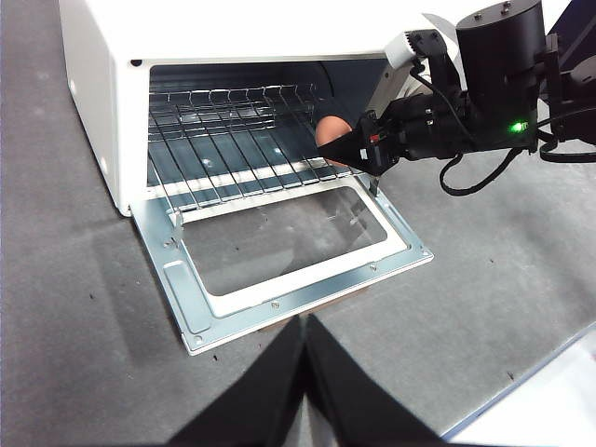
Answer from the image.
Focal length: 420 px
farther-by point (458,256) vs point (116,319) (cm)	19
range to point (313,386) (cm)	10
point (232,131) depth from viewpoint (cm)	53
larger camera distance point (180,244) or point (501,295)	point (501,295)
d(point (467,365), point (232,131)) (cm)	38
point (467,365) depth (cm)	46
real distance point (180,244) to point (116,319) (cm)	8
